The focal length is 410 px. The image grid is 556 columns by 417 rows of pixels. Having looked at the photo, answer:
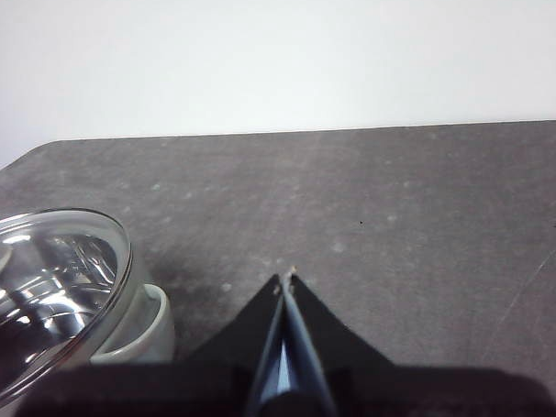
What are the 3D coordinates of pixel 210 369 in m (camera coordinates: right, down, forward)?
(-0.009, 0.022, 0.057)

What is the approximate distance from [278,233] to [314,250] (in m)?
0.064

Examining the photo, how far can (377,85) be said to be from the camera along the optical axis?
29.02 inches

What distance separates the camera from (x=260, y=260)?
20.55 inches

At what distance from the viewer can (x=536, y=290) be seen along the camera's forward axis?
412mm

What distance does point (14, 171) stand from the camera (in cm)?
89.2

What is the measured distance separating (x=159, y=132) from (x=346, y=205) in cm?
51.8

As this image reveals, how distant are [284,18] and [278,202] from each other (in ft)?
1.081

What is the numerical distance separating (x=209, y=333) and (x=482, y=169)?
17.50 inches

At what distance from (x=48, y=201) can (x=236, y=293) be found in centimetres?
46.8

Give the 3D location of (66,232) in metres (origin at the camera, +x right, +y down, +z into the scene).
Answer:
(-0.212, 0.024, 0.421)

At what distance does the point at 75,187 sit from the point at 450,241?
0.655 m

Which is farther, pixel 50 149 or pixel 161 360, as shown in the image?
pixel 50 149

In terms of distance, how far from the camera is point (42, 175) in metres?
0.852

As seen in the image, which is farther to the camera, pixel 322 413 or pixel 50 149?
pixel 50 149

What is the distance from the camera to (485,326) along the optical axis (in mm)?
390

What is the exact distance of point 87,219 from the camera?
1.354ft

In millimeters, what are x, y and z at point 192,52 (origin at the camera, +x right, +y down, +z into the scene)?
(-163, -297, 790)

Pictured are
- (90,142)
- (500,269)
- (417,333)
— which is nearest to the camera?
(417,333)

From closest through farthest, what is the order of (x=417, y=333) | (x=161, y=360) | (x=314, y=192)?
1. (x=161, y=360)
2. (x=417, y=333)
3. (x=314, y=192)

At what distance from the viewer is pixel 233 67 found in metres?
0.787

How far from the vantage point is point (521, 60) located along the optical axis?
0.653 m

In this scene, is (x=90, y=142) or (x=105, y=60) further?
(x=90, y=142)
